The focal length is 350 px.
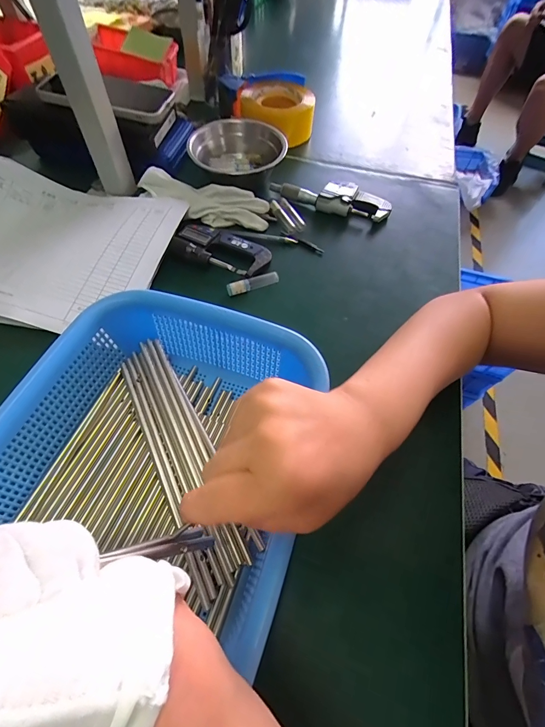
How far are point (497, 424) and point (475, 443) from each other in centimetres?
8.6

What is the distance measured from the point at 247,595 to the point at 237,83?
634 mm

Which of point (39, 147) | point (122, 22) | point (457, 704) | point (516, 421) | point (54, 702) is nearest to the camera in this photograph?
point (54, 702)

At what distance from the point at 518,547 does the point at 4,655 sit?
37.2cm

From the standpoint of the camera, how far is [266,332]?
0.277 m

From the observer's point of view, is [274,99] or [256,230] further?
[274,99]

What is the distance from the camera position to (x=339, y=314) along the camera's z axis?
1.248 feet

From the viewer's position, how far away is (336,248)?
43.1 centimetres

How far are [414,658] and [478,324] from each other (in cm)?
25.3

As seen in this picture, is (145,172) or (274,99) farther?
(274,99)

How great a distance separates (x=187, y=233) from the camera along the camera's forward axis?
1.333 feet

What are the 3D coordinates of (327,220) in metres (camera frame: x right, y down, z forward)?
(0.072, -0.190, 0.460)

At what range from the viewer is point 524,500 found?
37.2 centimetres

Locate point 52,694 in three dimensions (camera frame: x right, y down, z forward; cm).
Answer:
(-5.6, 8.4, 8.8)

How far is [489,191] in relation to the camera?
1509mm

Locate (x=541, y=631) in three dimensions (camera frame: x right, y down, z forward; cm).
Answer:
(15.4, 15.3, 19.8)

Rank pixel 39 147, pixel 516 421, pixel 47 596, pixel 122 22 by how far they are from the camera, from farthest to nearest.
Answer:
pixel 516 421
pixel 122 22
pixel 39 147
pixel 47 596

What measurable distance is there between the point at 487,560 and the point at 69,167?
69.9cm

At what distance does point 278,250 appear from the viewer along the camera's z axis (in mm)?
416

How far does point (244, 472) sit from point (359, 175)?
49.1 cm

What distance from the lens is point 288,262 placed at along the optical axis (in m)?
0.411

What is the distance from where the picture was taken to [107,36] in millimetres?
566
